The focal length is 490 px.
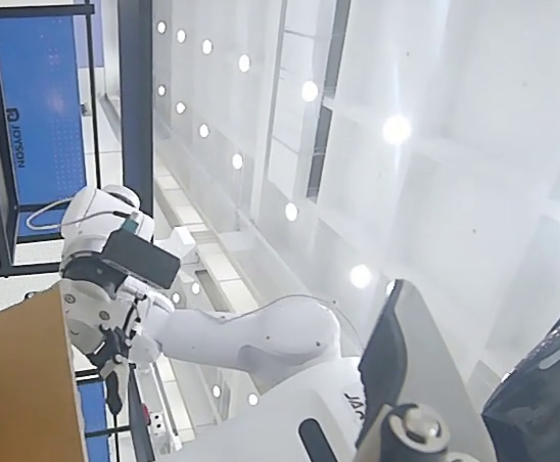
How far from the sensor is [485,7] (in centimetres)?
449.4

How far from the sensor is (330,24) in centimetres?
545.7

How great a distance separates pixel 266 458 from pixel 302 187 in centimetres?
548.3

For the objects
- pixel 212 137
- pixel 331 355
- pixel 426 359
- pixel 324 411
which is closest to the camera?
pixel 426 359

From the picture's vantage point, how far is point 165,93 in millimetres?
7131

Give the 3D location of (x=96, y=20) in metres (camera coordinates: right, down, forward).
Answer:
(-1.064, -1.260, 2.801)

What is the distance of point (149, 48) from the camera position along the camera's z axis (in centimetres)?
94.5

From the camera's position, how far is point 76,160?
3.067m

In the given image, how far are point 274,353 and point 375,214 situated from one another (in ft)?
15.819

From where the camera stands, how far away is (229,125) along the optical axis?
21.708ft

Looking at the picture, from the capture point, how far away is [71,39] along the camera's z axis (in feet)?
9.063

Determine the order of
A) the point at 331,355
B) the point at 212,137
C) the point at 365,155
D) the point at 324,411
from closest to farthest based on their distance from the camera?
the point at 324,411, the point at 331,355, the point at 365,155, the point at 212,137

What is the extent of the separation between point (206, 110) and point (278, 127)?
124.5 cm

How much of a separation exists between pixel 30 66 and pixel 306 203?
372.5 centimetres

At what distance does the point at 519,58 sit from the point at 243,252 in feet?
11.278

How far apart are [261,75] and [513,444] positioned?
5.938 m

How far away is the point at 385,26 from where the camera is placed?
504.8 cm

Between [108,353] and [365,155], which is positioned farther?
[365,155]

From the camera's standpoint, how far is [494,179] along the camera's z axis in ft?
15.224

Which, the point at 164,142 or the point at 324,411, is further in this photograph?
the point at 164,142

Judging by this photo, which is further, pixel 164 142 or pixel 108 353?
pixel 164 142

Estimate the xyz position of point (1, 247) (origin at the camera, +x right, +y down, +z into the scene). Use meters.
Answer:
(-0.619, 0.033, 0.999)

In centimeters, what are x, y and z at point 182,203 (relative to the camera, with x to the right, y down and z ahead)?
(-135.6, -39.1, 689.6)
